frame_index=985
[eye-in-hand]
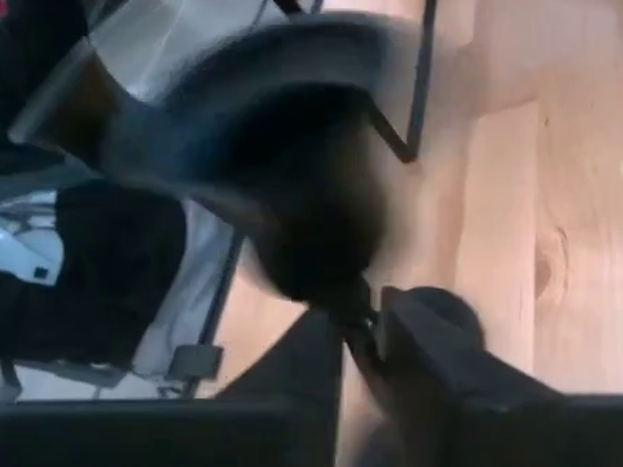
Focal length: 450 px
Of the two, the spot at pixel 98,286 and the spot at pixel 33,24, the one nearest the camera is the spot at pixel 33,24.
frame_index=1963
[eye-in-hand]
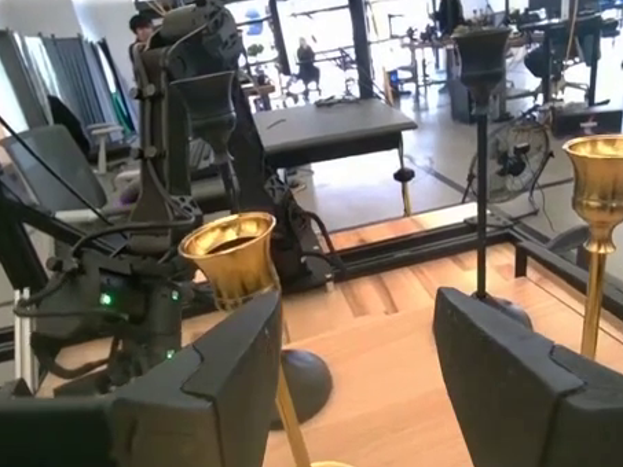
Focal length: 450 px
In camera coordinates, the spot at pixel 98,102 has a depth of 442.9 cm.
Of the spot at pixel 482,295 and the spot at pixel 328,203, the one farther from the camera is the spot at pixel 328,203.
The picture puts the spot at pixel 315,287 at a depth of 69.2 cm.
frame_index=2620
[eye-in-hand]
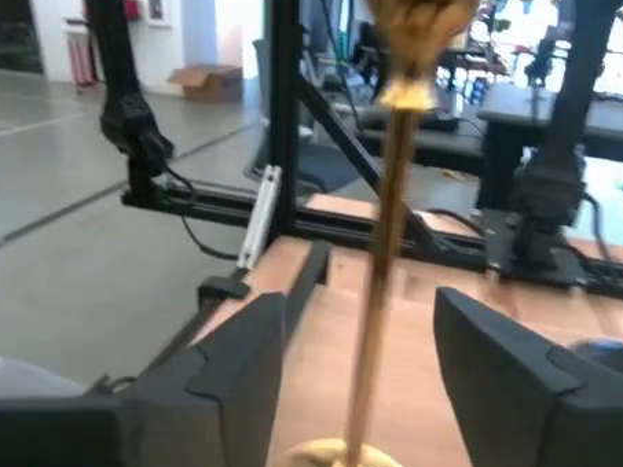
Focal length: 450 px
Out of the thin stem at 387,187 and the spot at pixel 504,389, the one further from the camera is the thin stem at 387,187.
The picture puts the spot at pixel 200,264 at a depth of 210.6 cm.
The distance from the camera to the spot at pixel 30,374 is 71.1 cm.
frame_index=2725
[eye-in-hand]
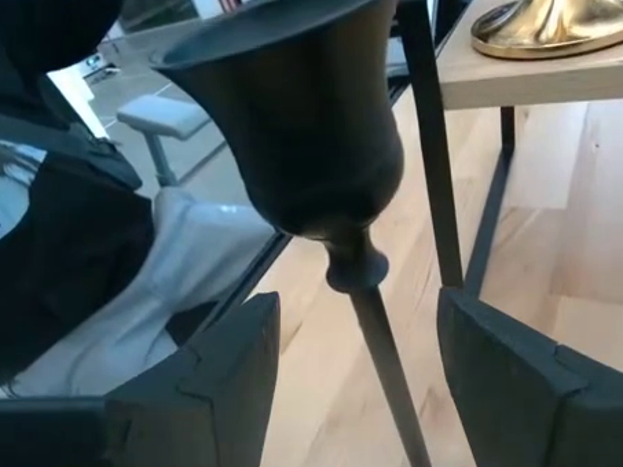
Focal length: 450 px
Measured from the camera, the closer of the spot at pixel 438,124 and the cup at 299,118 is the cup at 299,118.
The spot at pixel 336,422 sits 23.2 cm from the camera.
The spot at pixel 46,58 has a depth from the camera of 70.7 cm.
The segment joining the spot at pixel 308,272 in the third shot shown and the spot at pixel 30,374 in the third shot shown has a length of 66.9 cm.
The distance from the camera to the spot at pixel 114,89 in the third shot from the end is 460.6 cm.
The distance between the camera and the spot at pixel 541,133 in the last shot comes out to 37.4 cm.
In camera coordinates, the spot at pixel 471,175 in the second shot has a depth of 259.9 cm.
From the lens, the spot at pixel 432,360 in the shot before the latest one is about 24.1 cm away.
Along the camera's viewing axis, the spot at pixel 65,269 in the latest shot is 68.8 cm out.
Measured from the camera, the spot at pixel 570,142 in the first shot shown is 23.9 cm away.
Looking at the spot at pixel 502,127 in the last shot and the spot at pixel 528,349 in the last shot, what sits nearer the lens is the spot at pixel 528,349 in the last shot.
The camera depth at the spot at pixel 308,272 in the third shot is 25.5 cm.
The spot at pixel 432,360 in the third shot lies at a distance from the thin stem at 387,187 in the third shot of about 16.6 cm.
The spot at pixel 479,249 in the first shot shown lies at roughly 24.4 cm from the camera.
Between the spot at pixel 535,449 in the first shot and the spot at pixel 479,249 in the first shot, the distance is 21.4 cm.
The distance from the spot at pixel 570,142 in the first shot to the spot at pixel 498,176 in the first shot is 4.1 cm.
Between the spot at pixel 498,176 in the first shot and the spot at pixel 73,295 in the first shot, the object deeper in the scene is the spot at pixel 73,295 in the first shot.
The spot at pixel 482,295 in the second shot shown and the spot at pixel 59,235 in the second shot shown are 54.4 cm apart.
